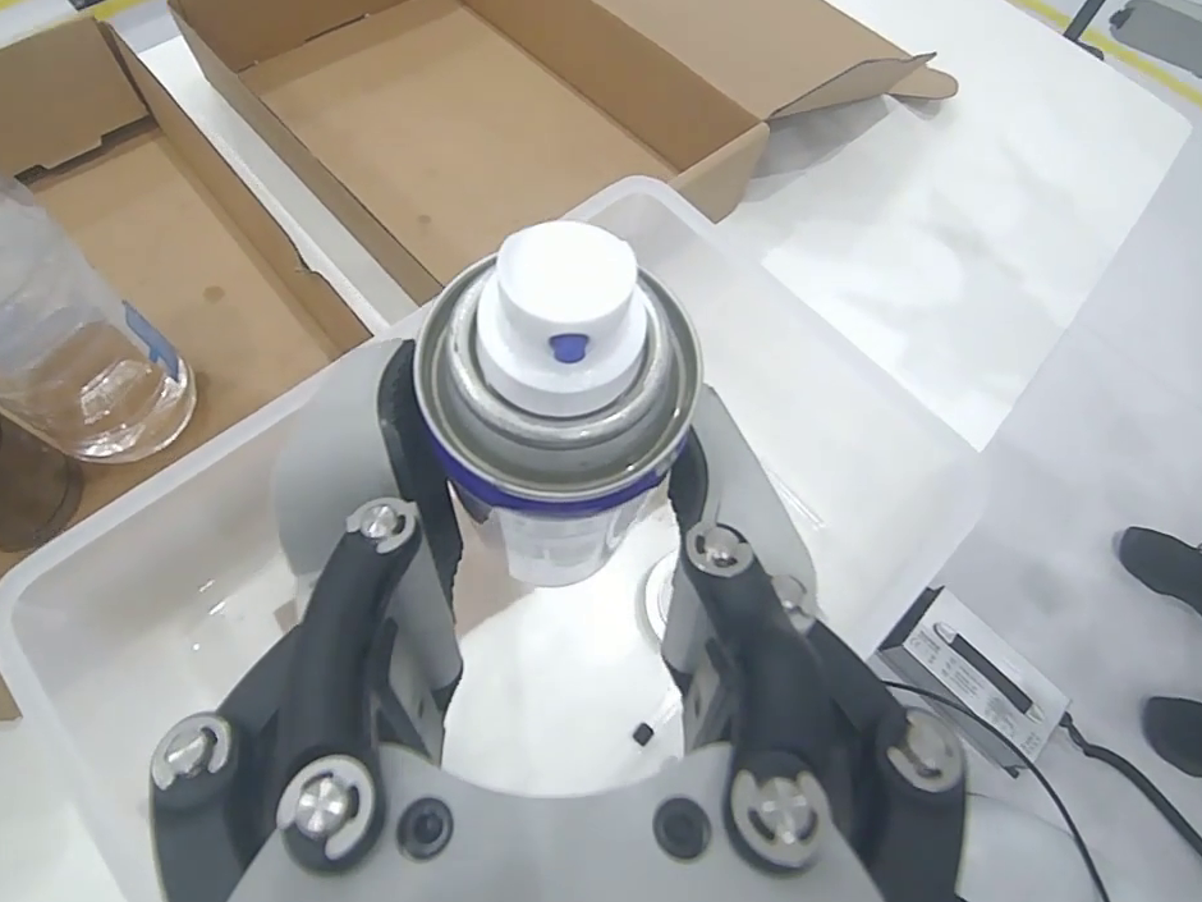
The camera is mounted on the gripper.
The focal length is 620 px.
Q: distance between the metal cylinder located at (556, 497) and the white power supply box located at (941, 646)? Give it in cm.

111.1 centimeters

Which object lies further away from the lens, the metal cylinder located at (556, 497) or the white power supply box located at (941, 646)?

the white power supply box

